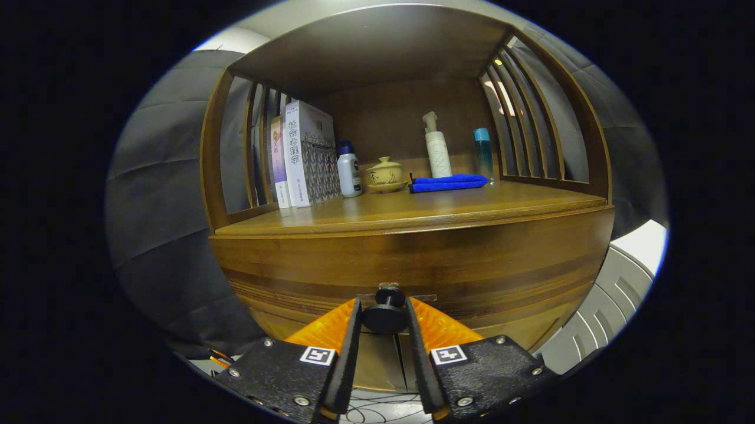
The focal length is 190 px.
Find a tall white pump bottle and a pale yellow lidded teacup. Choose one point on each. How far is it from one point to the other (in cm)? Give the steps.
Tall white pump bottle: pixel (437, 150), depth ≈ 37.9 cm
Pale yellow lidded teacup: pixel (385, 174), depth ≈ 37.4 cm
Gap across the image ≈ 13.0 cm
Depth gap = 37.9 - 37.4 = 0.5 cm
Distance = sqrt(gap across the image^2 + depth gap^2) = sqrt(13.0^2 + 0.5^2) = 13.0 cm
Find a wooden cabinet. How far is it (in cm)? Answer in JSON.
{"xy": [413, 259], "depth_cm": 15.4}
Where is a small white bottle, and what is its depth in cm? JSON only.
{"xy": [349, 171], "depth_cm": 37.6}
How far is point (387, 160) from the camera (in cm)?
39.8
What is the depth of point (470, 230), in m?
0.141
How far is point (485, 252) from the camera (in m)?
0.140
